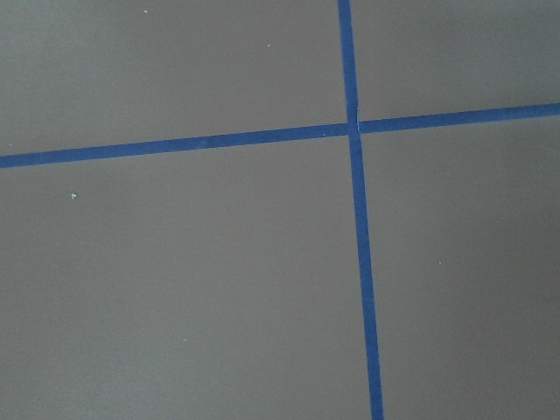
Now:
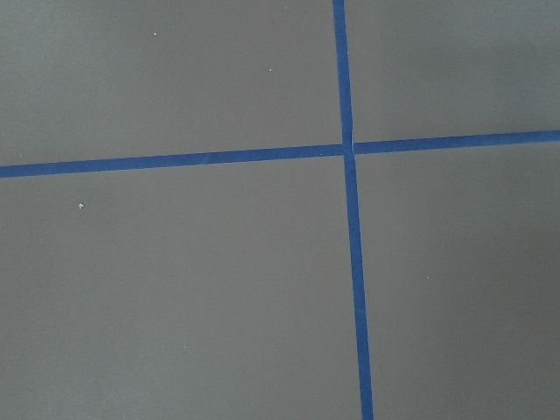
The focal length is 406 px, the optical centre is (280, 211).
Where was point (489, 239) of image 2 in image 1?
[506, 221]
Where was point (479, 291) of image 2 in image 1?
[496, 277]
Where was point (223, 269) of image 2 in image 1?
[223, 258]
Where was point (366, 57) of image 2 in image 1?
[370, 29]
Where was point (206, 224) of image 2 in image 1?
[204, 212]
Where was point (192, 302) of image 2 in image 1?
[192, 293]
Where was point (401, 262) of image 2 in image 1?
[411, 248]
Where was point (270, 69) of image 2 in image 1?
[268, 45]
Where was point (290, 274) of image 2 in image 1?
[294, 262]
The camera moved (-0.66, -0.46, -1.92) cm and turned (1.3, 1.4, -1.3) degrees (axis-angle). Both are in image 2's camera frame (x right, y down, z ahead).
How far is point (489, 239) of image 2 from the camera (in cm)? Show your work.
Same point in image 1: (506, 221)
Lens distortion: small
Corrected for the turn = (506, 221) rotated by (-1.3, -1.4, 1.3) degrees = (493, 235)
Shift in x = 493 - 489 = 4 px, too small to triangulate
Estimated depth: about 35.5 cm
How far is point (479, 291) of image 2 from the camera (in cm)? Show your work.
Same point in image 1: (496, 277)
Lens distortion: small
Corrected for the turn = (496, 277) rotated by (-1.3, -1.4, 1.3) degrees = (483, 290)
Shift in x = 483 - 479 = 4 px, too small to triangulate
Estimated depth: about 35.5 cm
